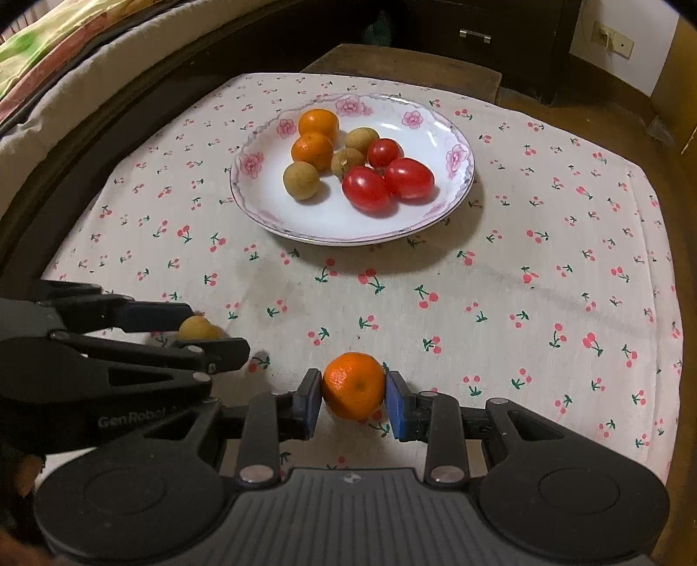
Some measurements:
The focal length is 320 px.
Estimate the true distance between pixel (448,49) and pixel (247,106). about 78.5 cm
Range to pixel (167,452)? about 5.7 cm
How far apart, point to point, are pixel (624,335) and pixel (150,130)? about 53.6 cm
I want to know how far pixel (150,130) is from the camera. about 31.3 cm
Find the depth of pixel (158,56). about 26.8 cm
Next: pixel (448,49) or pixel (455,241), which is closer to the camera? pixel (455,241)
